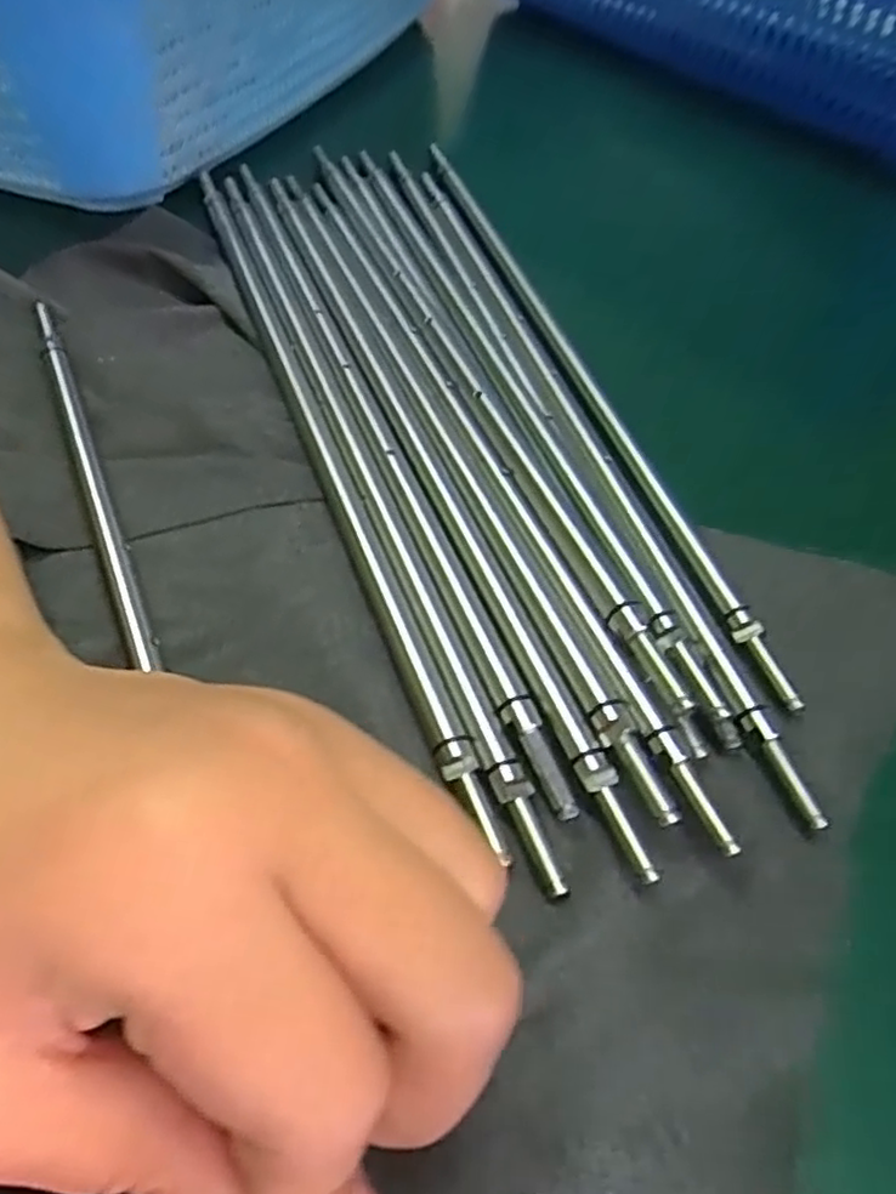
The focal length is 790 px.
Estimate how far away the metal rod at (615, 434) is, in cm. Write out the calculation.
Endpoints: (437, 174), (797, 711)
Actual size ≈ 20.2 cm
Size in the image = √((797 − 437)² + (711 − 174)²) = 647 px
Depth = focal length × actual size / size in the image = 790 × 20.2 / 647 = 24.7 cm
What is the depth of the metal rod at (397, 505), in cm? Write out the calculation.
Endpoints: (270, 182), (565, 899)
Actual size ≈ 22.0 cm
Size in the image = √((565 − 270)² + (899 − 182)²) = 775 px
Depth = focal length × actual size / size in the image = 790 × 22.0 / 775 = 22.4 cm
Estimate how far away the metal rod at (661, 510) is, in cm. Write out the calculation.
Endpoints: (396, 181), (818, 808)
Actual size ≈ 22.2 cm
Size in the image = √((818 − 396)² + (808 − 181)²) = 756 px
Depth = focal length × actual size / size in the image = 790 × 22.2 / 756 = 23.2 cm
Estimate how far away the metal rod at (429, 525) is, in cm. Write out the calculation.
Endpoints: (278, 206), (659, 880)
Actual size ≈ 21.6 cm
Size in the image = √((659 − 278)² + (880 − 206)²) = 774 px
Depth = focal length × actual size / size in the image = 790 × 21.6 / 774 = 22.0 cm
